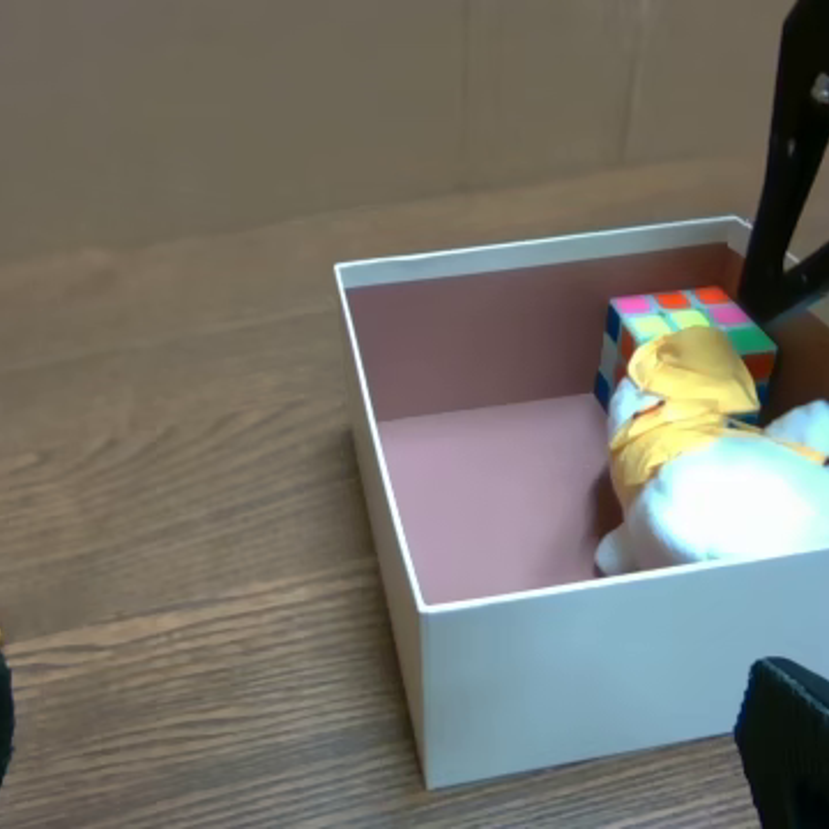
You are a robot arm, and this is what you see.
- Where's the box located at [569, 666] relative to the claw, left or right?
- Right.
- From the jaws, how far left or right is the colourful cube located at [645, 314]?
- 0.122 metres to the right.
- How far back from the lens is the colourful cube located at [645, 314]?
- 0.341 metres.
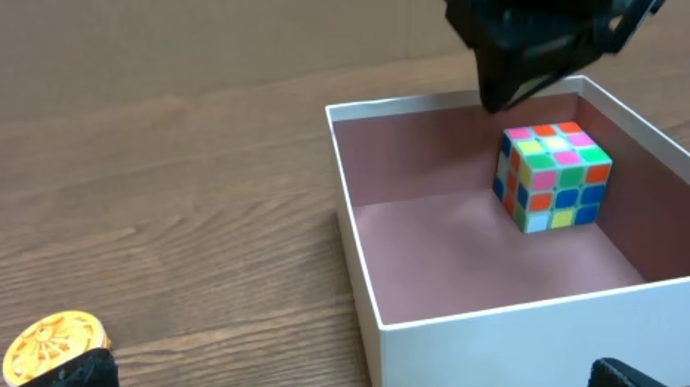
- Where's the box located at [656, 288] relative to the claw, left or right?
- Right.
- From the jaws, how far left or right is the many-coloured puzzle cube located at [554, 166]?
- 0.133 metres to the right.
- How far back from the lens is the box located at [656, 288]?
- 0.188 metres.
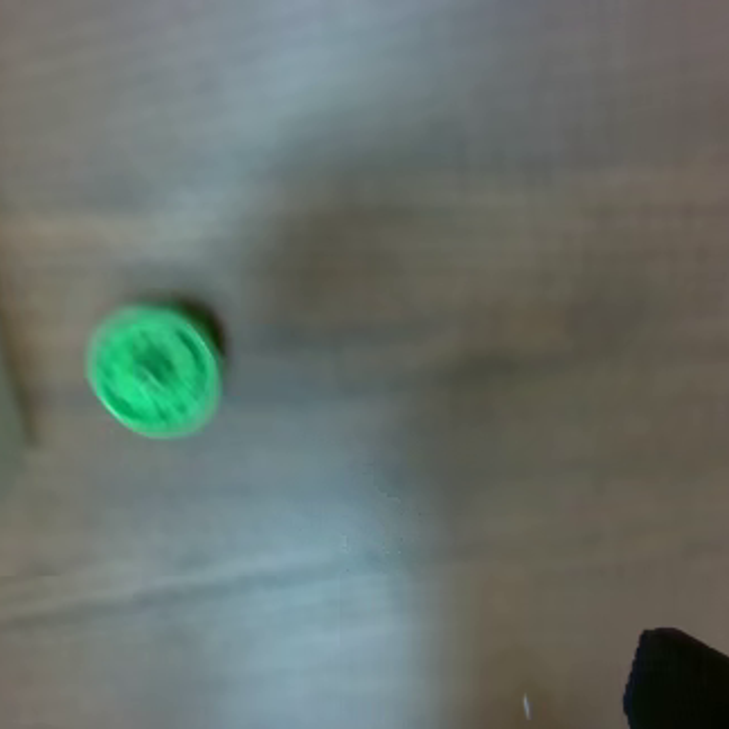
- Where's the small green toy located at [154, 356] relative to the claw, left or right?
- Left.
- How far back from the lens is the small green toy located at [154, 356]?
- 0.289 metres.
